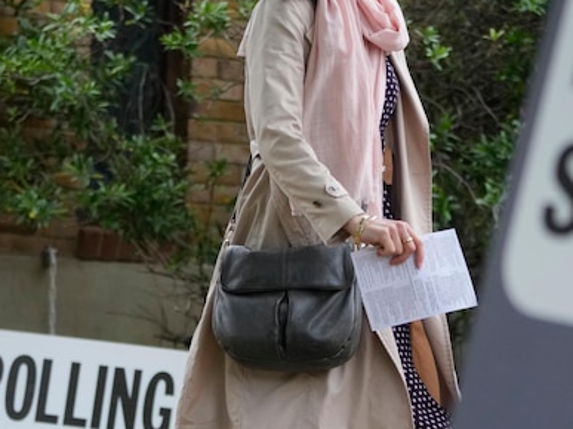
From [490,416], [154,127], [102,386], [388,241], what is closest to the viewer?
[490,416]

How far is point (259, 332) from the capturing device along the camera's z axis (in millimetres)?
9089

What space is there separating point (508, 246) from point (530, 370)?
0.16 metres

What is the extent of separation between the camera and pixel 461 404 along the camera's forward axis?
4811 millimetres

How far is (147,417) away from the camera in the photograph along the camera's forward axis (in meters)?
14.3

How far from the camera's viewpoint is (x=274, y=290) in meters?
9.17

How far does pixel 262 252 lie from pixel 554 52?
173 inches

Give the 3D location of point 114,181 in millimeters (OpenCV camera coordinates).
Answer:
(-715, -139, 16908)

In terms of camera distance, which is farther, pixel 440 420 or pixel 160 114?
pixel 160 114

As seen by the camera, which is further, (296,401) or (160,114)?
(160,114)

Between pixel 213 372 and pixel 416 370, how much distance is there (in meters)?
0.49

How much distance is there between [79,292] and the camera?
18058mm

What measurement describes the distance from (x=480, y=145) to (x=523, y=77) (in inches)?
19.6

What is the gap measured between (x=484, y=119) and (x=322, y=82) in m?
6.35

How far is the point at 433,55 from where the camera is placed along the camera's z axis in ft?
48.2

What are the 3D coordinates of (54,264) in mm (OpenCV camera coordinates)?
(-1021, 218, 17848)

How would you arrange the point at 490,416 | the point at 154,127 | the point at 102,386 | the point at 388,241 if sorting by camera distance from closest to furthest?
the point at 490,416, the point at 388,241, the point at 102,386, the point at 154,127

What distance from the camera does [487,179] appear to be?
15.0 metres

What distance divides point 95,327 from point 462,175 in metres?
3.28

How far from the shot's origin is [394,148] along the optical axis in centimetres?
976

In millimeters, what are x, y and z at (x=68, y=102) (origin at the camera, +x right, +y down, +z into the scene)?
(-887, -456, 16549)

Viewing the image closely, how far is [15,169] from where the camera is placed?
54.6 feet

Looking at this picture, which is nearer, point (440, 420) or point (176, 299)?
point (440, 420)
